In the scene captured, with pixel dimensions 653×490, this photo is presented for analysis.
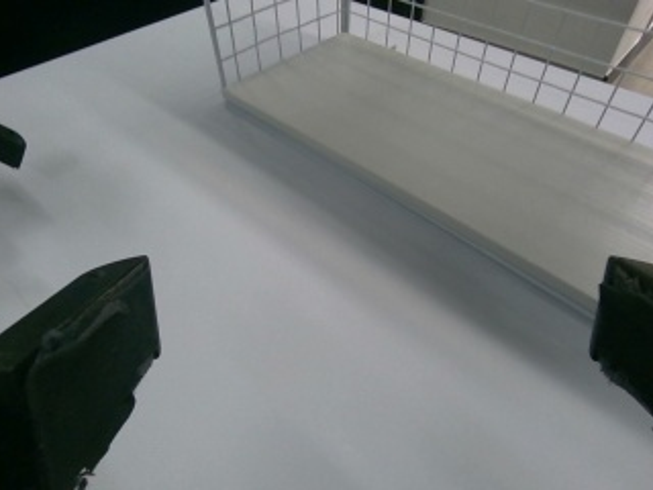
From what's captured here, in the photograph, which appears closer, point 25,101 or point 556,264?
point 556,264

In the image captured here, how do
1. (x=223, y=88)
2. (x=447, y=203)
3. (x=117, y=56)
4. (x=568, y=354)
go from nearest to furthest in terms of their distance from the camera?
(x=568, y=354) → (x=447, y=203) → (x=223, y=88) → (x=117, y=56)

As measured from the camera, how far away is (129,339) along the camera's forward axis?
77 mm

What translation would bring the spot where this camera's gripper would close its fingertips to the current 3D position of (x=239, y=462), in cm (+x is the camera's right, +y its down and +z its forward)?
(-4.9, 8.9, 8.3)

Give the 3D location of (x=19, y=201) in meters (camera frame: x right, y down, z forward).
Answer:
(-0.215, -0.031, 0.312)

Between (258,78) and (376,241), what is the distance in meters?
0.200

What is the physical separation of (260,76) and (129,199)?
0.524ft

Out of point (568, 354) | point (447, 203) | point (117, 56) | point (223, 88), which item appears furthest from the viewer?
point (117, 56)

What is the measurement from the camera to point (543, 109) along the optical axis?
34.1 cm

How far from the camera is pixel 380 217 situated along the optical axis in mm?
290

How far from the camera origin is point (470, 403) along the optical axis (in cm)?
20.9

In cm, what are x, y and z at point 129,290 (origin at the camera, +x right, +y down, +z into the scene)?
(-3.4, 0.8, 7.8)

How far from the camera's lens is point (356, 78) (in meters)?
0.379

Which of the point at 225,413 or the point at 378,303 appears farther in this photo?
the point at 378,303

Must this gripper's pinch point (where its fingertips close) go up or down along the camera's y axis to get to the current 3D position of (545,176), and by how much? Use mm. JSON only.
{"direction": "up", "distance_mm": 51}

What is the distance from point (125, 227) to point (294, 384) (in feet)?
0.523

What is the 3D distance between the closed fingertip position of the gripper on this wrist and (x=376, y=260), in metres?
0.156

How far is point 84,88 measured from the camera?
410mm

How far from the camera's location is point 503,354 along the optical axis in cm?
22.4

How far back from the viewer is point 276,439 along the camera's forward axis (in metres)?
0.201

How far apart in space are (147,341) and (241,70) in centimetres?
39.1

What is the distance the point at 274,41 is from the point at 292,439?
0.396 metres

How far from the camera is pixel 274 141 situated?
13.67 inches

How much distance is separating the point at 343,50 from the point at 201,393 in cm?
33.3

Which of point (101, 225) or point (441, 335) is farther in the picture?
point (101, 225)

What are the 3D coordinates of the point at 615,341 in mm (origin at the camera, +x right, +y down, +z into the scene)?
(53, 18, 80)

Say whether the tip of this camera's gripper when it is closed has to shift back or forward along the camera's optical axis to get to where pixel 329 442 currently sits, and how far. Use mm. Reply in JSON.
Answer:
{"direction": "forward", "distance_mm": 87}
